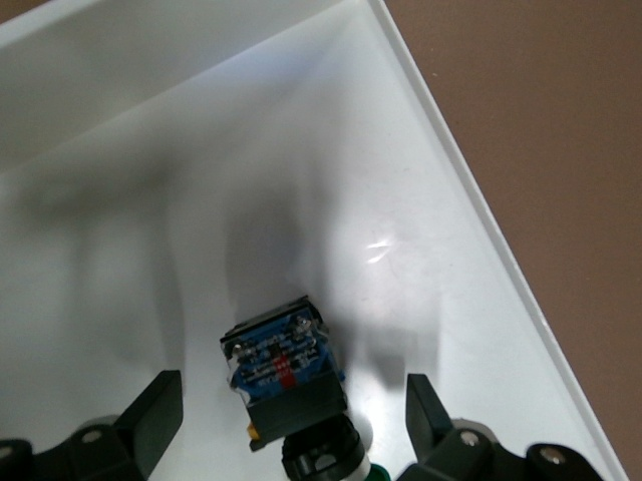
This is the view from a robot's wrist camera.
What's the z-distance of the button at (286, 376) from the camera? about 131 mm
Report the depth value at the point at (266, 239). about 160 mm
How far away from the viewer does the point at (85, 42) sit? about 108 mm
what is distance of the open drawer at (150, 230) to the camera about 157 mm
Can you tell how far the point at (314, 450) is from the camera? about 132 mm
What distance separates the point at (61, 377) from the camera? about 155 mm
